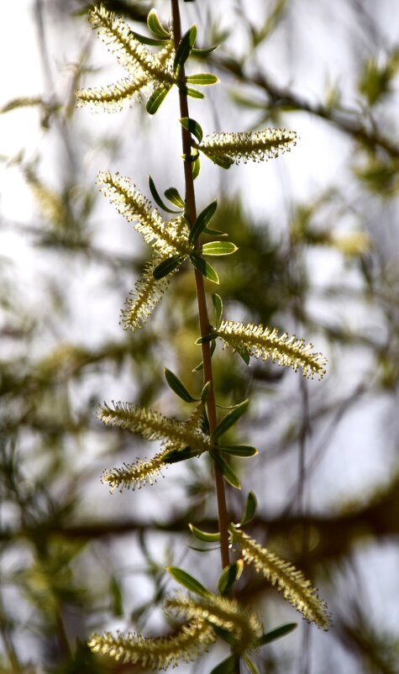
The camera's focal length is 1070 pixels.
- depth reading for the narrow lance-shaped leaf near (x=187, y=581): 247 millimetres
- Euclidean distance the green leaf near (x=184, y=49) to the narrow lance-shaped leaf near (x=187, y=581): 121 millimetres
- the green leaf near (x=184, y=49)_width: 3 millimetres
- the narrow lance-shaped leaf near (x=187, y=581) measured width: 3 millimetres
